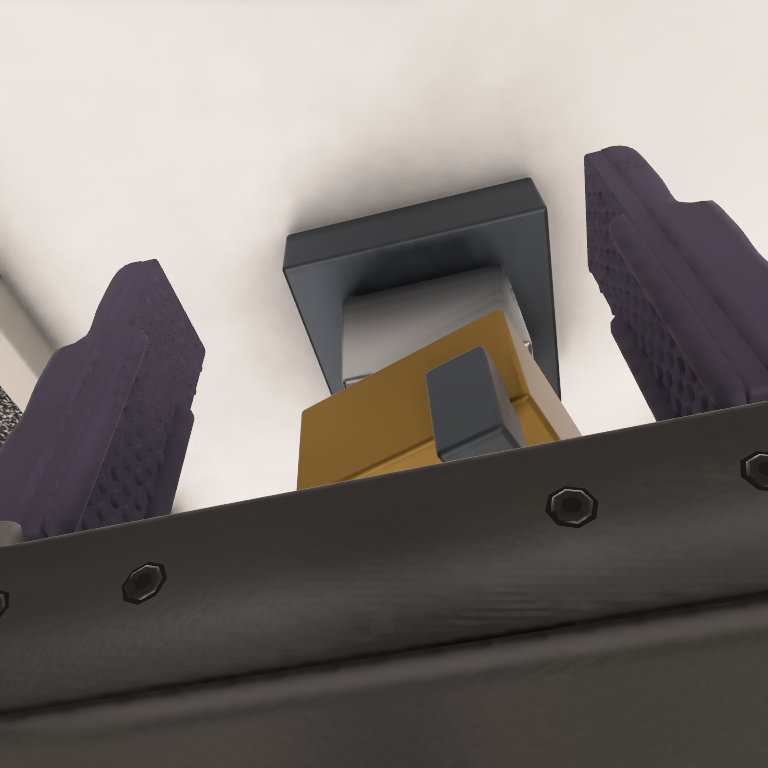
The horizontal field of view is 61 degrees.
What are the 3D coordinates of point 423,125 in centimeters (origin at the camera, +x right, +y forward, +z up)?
(1.6, 26.3, 10.4)

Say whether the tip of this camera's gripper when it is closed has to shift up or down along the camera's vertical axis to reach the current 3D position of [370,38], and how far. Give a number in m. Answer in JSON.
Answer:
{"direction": "up", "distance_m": 0.099}

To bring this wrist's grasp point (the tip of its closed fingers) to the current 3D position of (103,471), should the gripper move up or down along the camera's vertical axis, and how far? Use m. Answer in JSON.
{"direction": "down", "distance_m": 0.043}

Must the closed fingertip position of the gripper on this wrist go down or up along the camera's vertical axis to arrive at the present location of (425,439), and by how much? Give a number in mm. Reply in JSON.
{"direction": "down", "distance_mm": 45}

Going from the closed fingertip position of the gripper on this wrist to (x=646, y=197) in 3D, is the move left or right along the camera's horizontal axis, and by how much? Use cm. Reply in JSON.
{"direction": "right", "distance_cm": 4.9}

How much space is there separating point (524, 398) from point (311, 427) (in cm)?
8.2

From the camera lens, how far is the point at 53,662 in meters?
0.062

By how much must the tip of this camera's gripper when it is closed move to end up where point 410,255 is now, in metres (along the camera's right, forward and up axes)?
(0.013, 0.117, 0.024)

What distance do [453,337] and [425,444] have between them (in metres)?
0.043

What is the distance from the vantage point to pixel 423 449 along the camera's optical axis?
0.650ft

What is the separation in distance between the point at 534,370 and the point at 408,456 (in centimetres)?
5.4

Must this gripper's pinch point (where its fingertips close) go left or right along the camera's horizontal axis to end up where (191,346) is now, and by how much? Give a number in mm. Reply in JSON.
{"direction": "left", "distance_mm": 44}

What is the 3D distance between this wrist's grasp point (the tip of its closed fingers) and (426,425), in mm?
66

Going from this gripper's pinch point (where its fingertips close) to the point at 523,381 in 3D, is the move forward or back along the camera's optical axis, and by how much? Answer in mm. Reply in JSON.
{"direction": "forward", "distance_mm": 40}

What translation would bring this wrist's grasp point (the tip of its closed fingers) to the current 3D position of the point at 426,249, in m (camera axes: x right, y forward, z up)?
(0.019, 0.115, 0.026)

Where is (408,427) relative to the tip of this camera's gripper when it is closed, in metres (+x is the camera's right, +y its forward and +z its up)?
(0.009, 0.054, -0.042)

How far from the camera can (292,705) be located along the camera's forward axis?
2.08 inches

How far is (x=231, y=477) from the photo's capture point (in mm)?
395

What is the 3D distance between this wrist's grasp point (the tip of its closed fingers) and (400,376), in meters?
0.078

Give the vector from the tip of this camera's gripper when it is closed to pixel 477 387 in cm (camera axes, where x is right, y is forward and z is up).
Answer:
(2.7, 2.8, -2.9)
